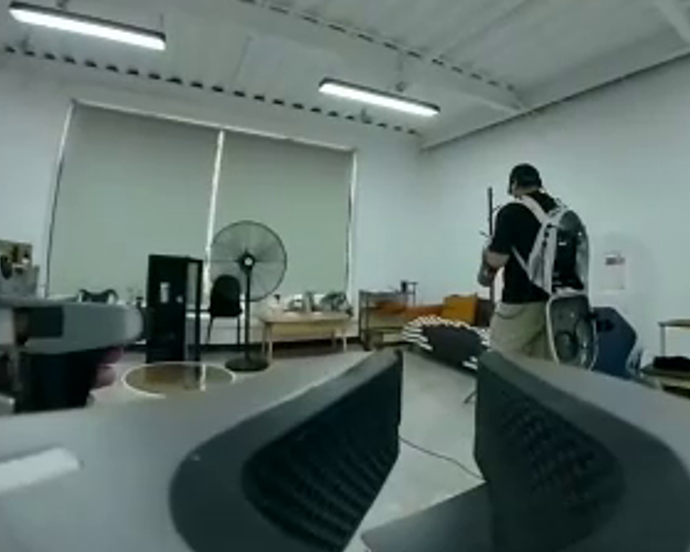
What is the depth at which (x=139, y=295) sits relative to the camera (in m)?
4.218

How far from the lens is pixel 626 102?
7.778 ft

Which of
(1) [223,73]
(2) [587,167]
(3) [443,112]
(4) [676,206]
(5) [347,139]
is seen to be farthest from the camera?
(5) [347,139]

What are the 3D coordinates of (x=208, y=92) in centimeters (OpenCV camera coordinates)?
(-164.5, -199.9, 395.8)

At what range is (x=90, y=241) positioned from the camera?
3996mm

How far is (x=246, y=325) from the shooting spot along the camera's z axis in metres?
4.067

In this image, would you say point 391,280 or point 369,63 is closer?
point 369,63

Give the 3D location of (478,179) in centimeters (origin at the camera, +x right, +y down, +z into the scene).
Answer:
(157.1, -111.2, 413.4)

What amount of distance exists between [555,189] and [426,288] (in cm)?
234.7

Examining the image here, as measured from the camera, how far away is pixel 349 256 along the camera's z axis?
487.7cm

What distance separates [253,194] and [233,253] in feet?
3.126

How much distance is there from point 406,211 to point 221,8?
3.471m

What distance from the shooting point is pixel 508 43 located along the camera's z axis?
7.841ft

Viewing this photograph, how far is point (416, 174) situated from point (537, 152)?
1.964m

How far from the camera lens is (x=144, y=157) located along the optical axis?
13.408 feet

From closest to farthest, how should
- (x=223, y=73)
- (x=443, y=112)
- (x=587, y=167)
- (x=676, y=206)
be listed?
(x=676, y=206), (x=587, y=167), (x=223, y=73), (x=443, y=112)

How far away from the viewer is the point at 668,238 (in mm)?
2224

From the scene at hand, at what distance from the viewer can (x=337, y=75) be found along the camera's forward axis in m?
3.331

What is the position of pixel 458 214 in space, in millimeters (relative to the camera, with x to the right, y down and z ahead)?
(1400, -740, 4464)

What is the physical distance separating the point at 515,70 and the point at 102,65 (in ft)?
13.980

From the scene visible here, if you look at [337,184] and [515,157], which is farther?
[337,184]

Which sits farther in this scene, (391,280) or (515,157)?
(391,280)

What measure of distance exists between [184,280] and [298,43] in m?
2.478
